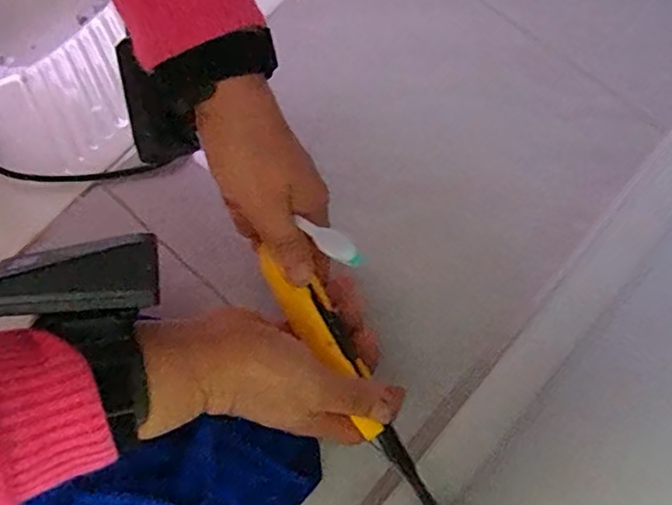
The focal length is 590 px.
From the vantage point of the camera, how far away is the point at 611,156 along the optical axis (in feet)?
1.330

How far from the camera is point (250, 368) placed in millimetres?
290

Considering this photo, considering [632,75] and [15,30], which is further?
[15,30]

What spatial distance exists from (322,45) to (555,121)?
185 mm

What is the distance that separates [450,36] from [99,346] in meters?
0.329

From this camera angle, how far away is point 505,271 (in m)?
0.400

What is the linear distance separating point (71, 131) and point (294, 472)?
0.302 meters

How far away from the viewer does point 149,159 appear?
354mm

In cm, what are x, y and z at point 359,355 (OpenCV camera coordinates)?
(1.5, 6.2, 35.9)

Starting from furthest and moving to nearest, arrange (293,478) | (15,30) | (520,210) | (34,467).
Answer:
(15,30)
(520,210)
(293,478)
(34,467)

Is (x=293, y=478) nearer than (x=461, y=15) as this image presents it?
Yes

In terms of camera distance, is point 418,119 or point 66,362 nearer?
point 66,362

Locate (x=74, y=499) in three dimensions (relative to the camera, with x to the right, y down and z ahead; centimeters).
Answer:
(-14.9, 14.1, 35.6)

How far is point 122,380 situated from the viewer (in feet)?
0.903

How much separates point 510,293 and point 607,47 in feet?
0.665

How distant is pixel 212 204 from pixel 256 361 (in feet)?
0.569

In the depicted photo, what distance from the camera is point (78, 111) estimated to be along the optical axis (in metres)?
0.464

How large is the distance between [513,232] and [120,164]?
29.1 cm

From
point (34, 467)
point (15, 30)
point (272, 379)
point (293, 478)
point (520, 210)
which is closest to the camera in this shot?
point (34, 467)

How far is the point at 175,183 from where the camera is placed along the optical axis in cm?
43.5

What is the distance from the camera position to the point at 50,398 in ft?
0.823

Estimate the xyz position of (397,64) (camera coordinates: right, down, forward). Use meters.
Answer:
(0.047, -0.144, 0.439)

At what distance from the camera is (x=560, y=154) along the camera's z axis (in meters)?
0.412
